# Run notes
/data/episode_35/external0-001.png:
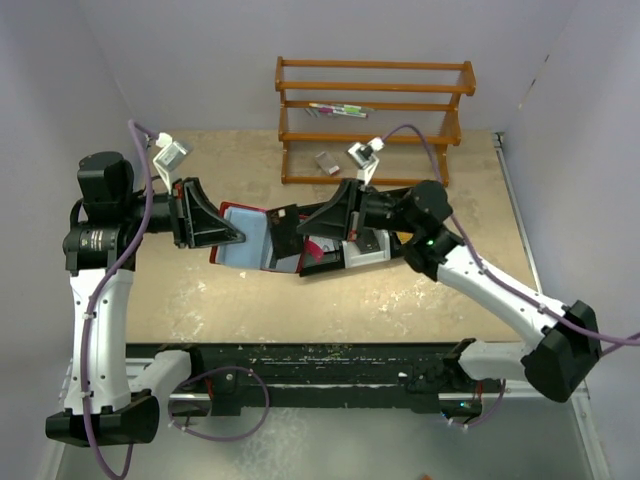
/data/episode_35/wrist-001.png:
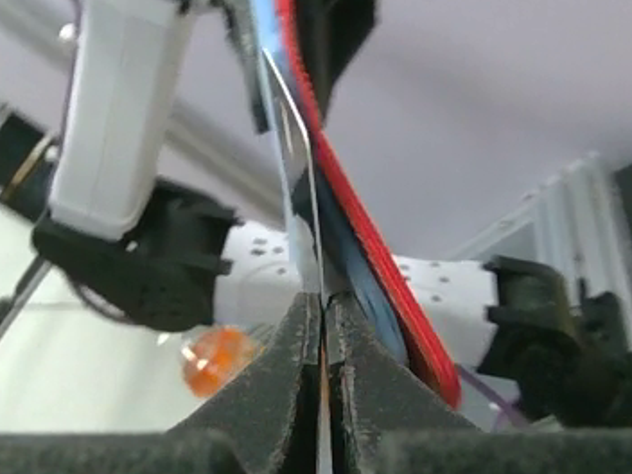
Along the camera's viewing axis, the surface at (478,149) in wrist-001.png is 776 millimetres out.
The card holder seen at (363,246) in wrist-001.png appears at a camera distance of 162 millimetres.
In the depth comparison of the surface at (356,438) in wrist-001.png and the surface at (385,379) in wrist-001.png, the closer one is the surface at (356,438) in wrist-001.png.
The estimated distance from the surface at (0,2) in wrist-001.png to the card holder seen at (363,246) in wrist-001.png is 673 millimetres.
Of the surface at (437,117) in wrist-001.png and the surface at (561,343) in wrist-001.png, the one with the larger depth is the surface at (437,117) in wrist-001.png.
